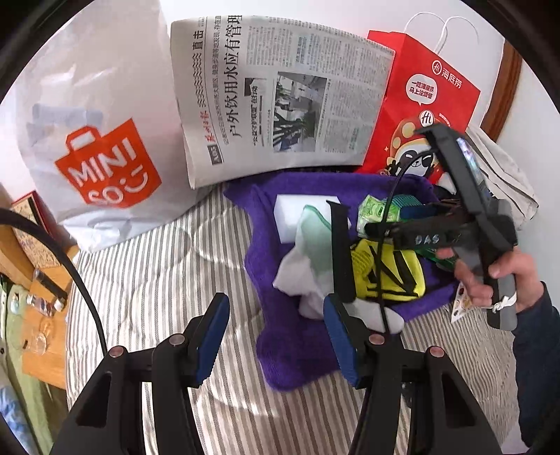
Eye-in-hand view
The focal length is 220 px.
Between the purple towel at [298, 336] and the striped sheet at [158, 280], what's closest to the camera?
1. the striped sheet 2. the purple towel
2.
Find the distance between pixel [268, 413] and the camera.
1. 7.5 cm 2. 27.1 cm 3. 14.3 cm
3.
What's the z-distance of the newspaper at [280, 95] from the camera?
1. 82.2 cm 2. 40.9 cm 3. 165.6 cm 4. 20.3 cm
4.
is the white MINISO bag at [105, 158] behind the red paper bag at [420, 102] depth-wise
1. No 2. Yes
1.
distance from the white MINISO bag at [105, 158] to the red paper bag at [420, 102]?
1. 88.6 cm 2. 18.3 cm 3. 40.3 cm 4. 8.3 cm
3.
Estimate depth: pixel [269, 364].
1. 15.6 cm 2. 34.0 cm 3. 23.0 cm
1.
